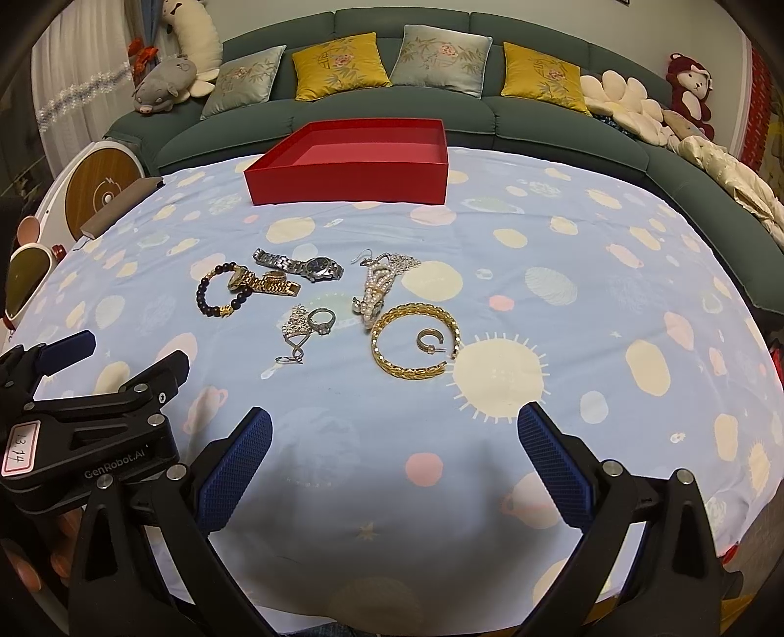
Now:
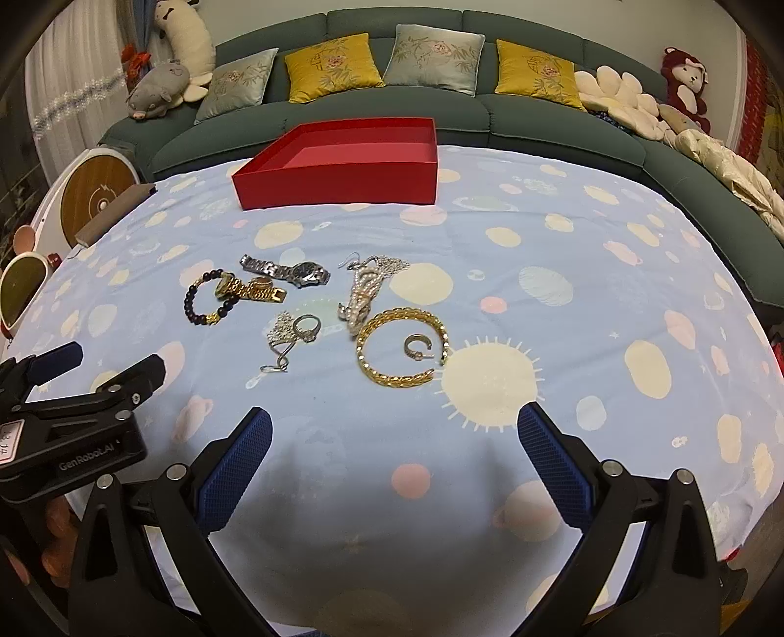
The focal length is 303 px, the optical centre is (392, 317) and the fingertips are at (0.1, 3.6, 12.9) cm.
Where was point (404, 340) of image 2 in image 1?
[417, 334]
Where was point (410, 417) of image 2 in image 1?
[423, 407]
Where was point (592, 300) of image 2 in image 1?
[594, 300]
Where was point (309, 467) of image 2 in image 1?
[324, 456]
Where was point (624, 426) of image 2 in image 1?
[625, 422]
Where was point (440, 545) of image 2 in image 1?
[451, 532]
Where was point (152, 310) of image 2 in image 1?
[162, 303]
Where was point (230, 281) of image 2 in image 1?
[244, 275]
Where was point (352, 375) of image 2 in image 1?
[366, 366]
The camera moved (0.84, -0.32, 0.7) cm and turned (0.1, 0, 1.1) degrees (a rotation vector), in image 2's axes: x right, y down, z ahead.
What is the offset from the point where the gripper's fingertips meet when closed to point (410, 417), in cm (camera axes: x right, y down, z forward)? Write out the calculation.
Same point in image 1: (423, 407)
Lens distortion: small
Without the rotation = (423, 407) rotated by (-0.1, 0, -1.1) degrees = (425, 407)
Shift in x = 425 - 410 = 15 px
Pixels from centre = 425 - 392 = 33 px
Depth = (focal length * move right - pixels from centre * move ahead) / shift = (303 * 0.84 - 33 * 0.7) / 15 = (254.52 - 23.1) / 15 = 231.42 / 15 = 15.4 cm
Right of the camera ~ 1.0 cm
Down from the camera ~ 5.3 cm
Offset = (right, down, depth) - fingertips = (1.0, 5.3, 15.4) - (0.1, 3.6, 12.9) = (0.9, 1.7, 2.5) cm
Between the fingers? no
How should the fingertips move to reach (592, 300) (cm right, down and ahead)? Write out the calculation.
Same point in image 1: (594, 300)
Lens distortion: too large to triangulate
Depth by eye ~ 21.1 cm
Right of the camera ~ 16.7 cm
Down from the camera ~ -1.5 cm
Offset = (right, down, depth) - fingertips = (16.7, -1.5, 21.1) - (0.1, 3.6, 12.9) = (16.6, -5.1, 8.2) cm
Between the fingers? no
